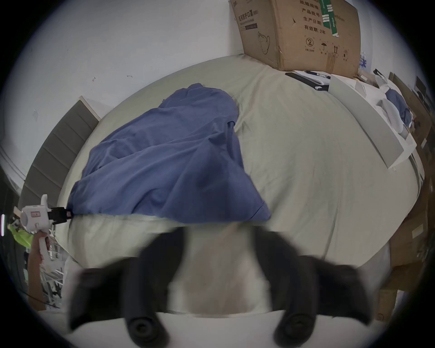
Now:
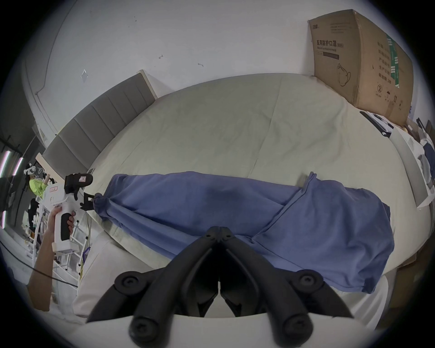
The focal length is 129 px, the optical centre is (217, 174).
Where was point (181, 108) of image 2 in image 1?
[109, 129]
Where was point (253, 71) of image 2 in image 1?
[180, 67]
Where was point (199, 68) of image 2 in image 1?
[129, 79]
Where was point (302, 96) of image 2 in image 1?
[211, 79]
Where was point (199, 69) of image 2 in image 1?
[129, 81]
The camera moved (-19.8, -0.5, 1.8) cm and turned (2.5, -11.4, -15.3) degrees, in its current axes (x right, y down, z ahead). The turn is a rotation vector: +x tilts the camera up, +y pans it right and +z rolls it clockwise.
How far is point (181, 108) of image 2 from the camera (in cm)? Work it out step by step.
In image 1: (109, 129)
Lens distortion: too large to triangulate
Depth by eye ≈ 58.0 cm
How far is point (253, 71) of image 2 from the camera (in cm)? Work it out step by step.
In image 1: (180, 67)
Lens distortion: too large to triangulate
Depth by eye ≈ 78.8 cm
